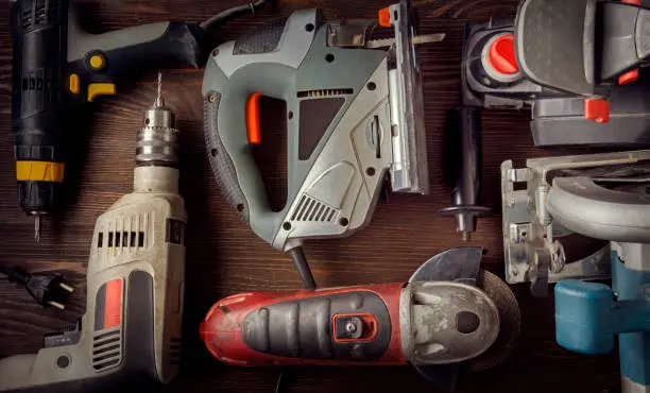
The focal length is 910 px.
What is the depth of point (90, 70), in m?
0.860
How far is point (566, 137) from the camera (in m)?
0.799
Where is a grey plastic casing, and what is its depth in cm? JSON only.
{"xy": [336, 152], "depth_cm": 82.4}
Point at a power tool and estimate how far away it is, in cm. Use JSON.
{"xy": [375, 321], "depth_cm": 78.4}
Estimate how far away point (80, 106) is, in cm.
87.9
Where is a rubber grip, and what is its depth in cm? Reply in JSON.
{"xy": [136, 50], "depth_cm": 85.6}
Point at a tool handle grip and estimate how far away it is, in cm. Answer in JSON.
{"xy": [239, 113], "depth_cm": 84.6}
